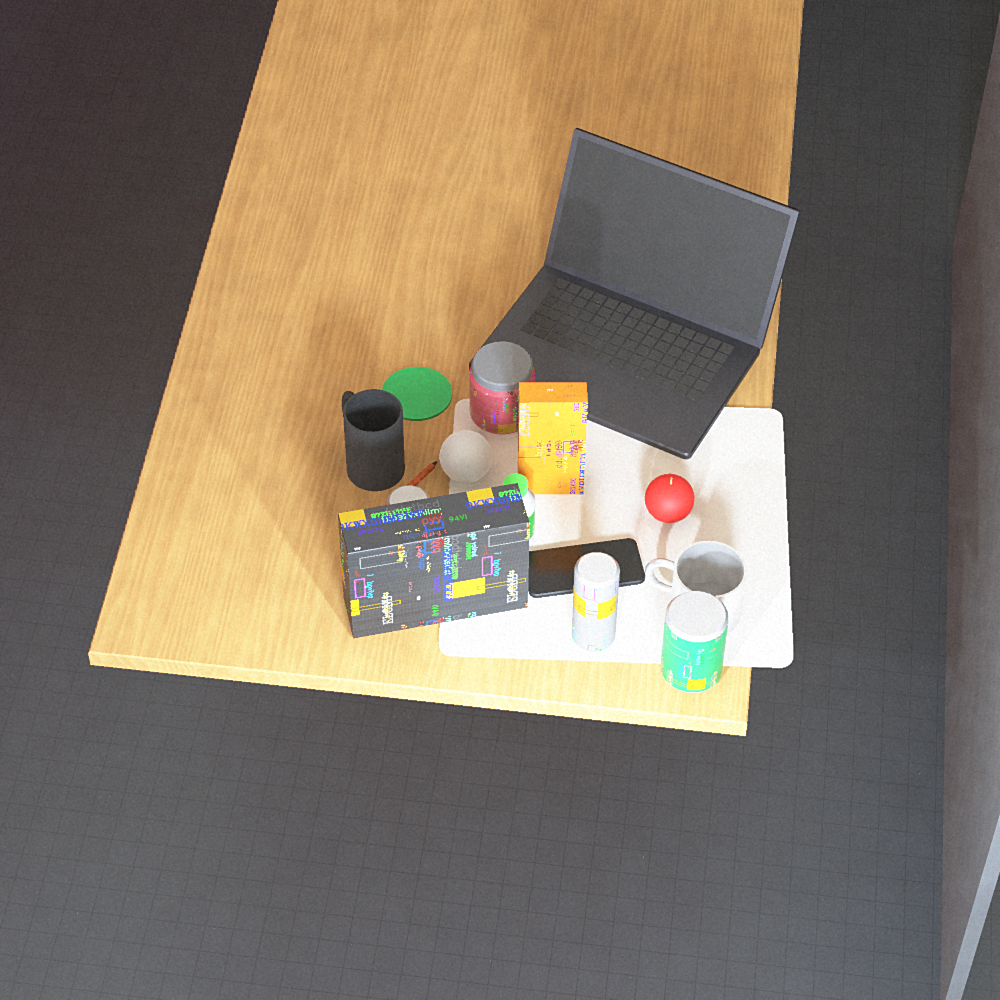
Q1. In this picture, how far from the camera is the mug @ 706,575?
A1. 10.0 feet

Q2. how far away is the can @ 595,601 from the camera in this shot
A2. 9.6 feet

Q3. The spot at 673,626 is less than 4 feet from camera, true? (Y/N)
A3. N

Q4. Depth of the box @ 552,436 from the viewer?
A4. 10.1 feet

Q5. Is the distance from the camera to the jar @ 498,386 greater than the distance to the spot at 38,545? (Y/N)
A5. N

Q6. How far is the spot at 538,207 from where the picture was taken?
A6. 11.5 feet

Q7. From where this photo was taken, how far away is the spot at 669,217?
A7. 10.8 feet

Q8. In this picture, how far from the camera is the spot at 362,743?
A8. 12.0 feet

